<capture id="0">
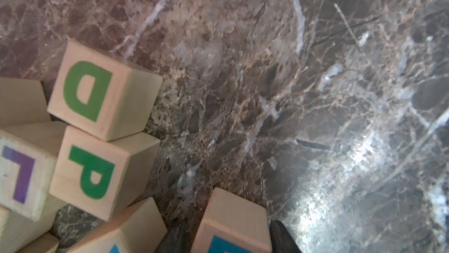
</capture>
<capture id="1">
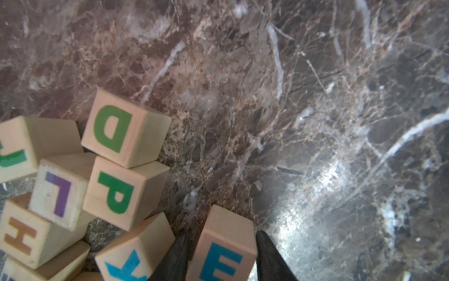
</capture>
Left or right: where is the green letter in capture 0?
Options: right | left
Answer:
left
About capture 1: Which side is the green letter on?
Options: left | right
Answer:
left
